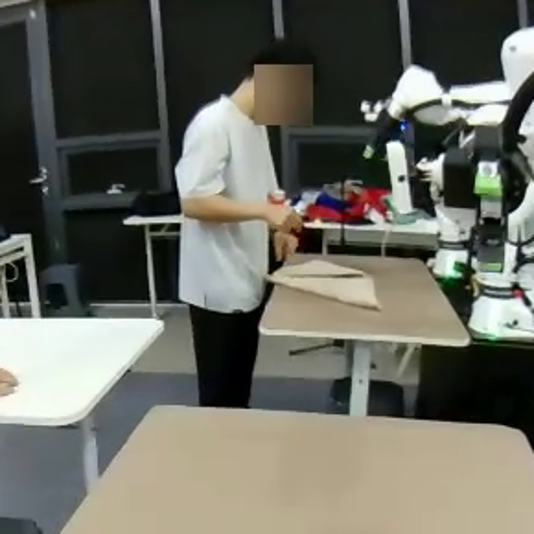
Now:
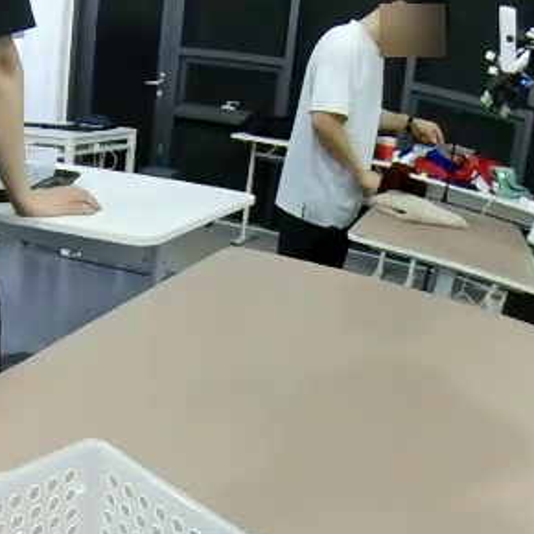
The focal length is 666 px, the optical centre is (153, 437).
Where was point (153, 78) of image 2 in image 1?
[36, 175]
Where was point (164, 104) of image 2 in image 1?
[52, 199]
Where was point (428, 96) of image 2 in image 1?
[306, 138]
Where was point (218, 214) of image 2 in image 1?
[132, 360]
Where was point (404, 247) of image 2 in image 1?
[317, 330]
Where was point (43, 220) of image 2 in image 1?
out of view
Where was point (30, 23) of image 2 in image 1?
out of view
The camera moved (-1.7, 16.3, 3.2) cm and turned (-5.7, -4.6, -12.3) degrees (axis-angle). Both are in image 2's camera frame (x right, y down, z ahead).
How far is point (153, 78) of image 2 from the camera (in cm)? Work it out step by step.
Same point in image 1: (36, 175)
Lens distortion: too large to triangulate
Estimated depth ≈ 483.8 cm
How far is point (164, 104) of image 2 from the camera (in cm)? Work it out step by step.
Same point in image 1: (52, 199)
Lens distortion: too large to triangulate
Estimated depth ≈ 485.9 cm
